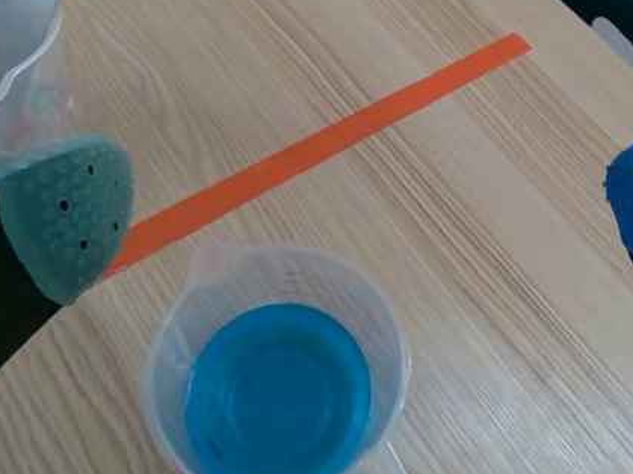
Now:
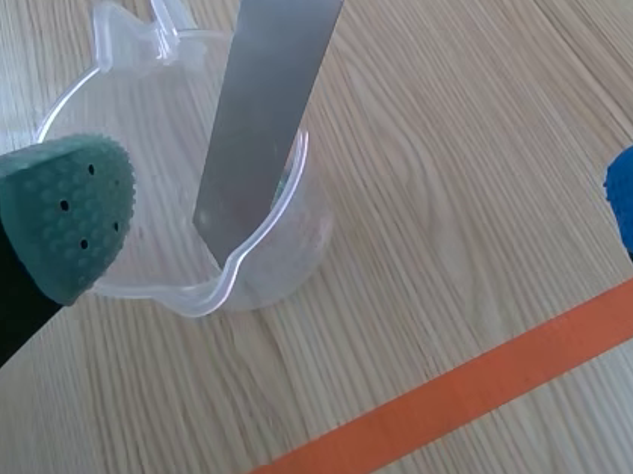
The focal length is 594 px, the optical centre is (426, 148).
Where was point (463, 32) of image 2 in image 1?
out of view
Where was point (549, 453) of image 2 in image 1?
[250, 241]
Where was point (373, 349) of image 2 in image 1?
hidden
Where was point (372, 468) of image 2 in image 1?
[119, 268]
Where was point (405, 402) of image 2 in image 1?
[144, 224]
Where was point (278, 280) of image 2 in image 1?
[37, 138]
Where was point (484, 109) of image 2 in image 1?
[200, 43]
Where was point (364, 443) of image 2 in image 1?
hidden
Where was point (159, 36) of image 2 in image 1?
out of view
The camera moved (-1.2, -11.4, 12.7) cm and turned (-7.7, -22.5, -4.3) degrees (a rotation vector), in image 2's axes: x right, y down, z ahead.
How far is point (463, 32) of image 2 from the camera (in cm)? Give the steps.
In image 1: out of view, so can't triangulate
Depth ≈ 30.8 cm
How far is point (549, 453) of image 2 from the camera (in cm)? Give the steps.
In image 1: (250, 241)
Lens distortion: small
Corrected for the turn = (250, 241) rotated by (7.7, 22.5, 4.3) degrees = (486, 153)
Shift in y = 153 - 453 = -300 px
Pixels from centre = 153 - 148 = 5 px
Depth = (focal length × move down - pixels from centre × move ahead) / shift = (594 × (-11.4) - 5 × 12.7) / (-300) = (-6771.6 - 63.5) / (-300) = -6835.1 / (-300) = 22.8 cm
